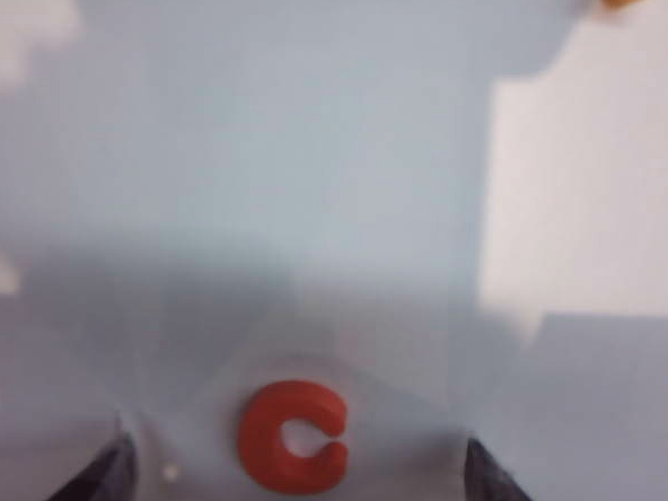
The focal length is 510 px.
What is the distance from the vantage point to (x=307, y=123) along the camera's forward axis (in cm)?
8.9

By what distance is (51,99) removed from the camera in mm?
91

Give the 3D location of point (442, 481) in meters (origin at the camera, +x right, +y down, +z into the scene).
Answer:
(0.023, 0.049, 0.109)

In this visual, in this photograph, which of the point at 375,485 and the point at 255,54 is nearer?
the point at 255,54

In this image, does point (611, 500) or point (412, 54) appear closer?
point (412, 54)

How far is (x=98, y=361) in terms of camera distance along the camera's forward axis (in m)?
0.107

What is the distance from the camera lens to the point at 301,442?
0.356 feet

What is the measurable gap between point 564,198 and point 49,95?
0.092 metres

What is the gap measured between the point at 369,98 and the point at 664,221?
5.6 centimetres

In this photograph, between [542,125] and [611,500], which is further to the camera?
[611,500]

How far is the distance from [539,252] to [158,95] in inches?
2.86

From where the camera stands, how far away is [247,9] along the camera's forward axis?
8.4 centimetres

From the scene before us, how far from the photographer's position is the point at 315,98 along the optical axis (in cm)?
8.7

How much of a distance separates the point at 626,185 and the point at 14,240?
0.112 m

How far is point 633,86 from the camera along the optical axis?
0.271 ft

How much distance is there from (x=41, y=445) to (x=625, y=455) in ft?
0.407

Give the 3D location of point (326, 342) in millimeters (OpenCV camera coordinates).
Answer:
(-1, 18, 101)

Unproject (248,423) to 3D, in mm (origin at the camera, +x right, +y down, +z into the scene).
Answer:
(-17, 35, 105)

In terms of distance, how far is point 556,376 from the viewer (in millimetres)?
99

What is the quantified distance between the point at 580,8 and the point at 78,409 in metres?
0.121

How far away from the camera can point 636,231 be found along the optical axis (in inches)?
3.53
